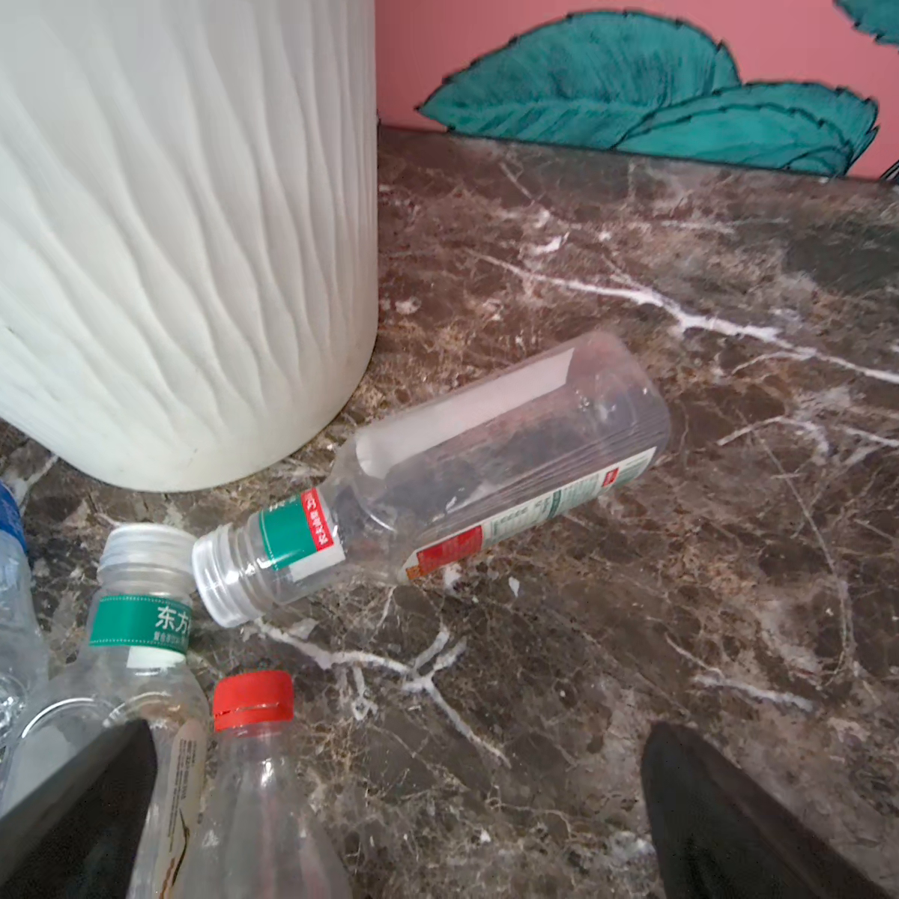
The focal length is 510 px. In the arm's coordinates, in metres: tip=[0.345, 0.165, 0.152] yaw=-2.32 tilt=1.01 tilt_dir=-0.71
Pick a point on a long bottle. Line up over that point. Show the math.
Long bottle: pixel (487, 460)
Spot straight below the gripper: (408, 773)
Gap right in the image ~ 0.037 m
Gap up in the image ~ 0.103 m
Image right, in the arm's axes = (cos(yaw), sin(yaw)) = (cos(-2.32), sin(-2.32)) = (-0.681, -0.732)
Image up, in the arm's axes = (-sin(yaw), cos(yaw)) = (0.732, -0.681)
Move = gap right * image right + gap up * image up = 0.037 * (-0.681, -0.732) + 0.103 * (0.732, -0.681) = (0.050, -0.097) m
Target = tip + move = (0.345, 0.165) + (0.050, -0.097) = (0.395, 0.068) m
Distance to move = sqrt(0.050**2 + (-0.097)**2) = 0.109 m
Lined up before moving (within 0.02 m)? 0.109 >= 0.02, so no
